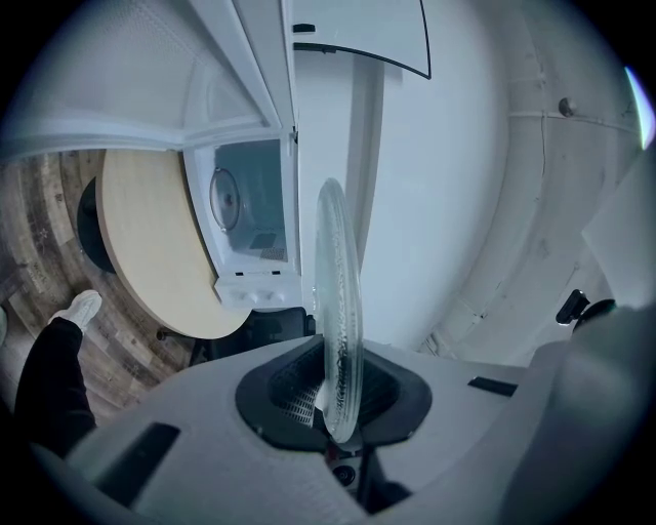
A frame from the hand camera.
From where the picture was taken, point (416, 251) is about 1.27 meters away.
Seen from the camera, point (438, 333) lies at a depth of 2.13 meters.
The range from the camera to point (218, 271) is 0.37 meters.
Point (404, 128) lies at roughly 0.77 meters from the camera.
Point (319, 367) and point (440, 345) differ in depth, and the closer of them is point (319, 367).
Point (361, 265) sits 1.24 meters from the camera.
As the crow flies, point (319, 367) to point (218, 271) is 0.41 meters.
